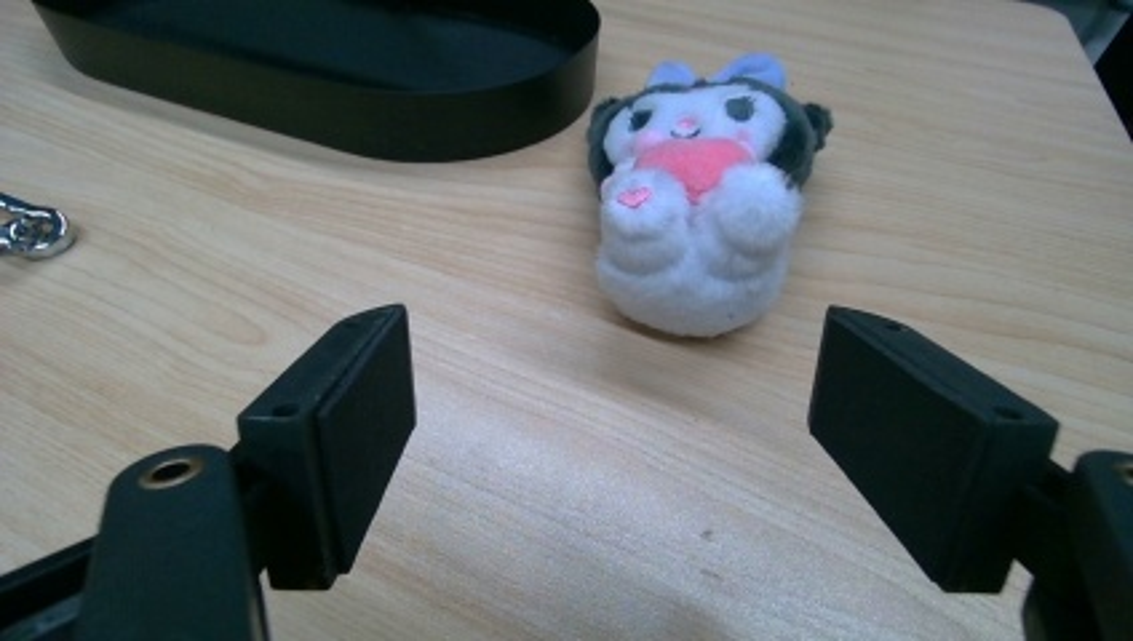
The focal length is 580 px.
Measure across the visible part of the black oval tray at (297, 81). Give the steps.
Physical size ≈ 22.9 cm
Opposite edges: (108, 80), (591, 80)
Size in the image = 591 - 108 = 483 px
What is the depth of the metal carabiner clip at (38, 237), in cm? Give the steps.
Physical size ≈ 1.8 cm
Opposite edges: (38, 206), (38, 257)
Size in the image = 257 - 206 = 51 px
Depth = focal length · physical size / size in the image = 580 · 1.8 / 51 = 20.5 cm
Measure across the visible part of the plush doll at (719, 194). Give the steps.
Physical size ≈ 4.7 cm
Opposite edges: (603, 204), (797, 189)
Size in the image = √((797 - 603)² + (204 - 189)²) = 195 px
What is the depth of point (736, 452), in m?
0.15
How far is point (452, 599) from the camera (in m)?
0.12
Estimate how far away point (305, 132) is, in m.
0.24
